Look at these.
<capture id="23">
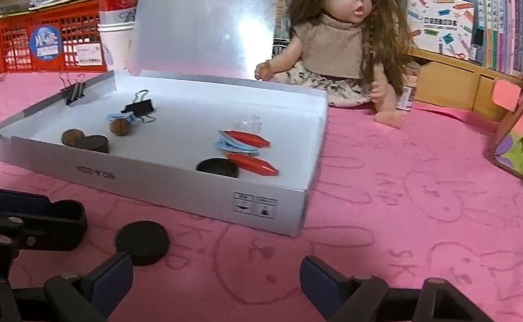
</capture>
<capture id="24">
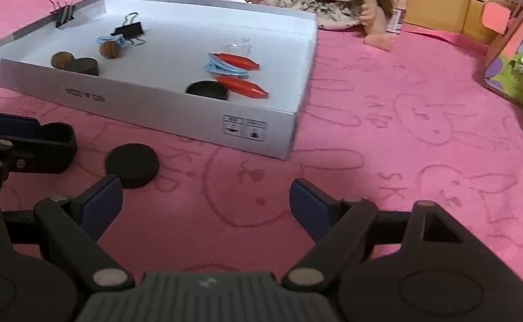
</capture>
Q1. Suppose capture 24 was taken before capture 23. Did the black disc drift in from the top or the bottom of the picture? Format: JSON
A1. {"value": "the top"}

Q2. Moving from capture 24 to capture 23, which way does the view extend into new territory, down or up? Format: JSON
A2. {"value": "up"}

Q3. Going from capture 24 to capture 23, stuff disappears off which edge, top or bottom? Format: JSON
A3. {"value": "bottom"}

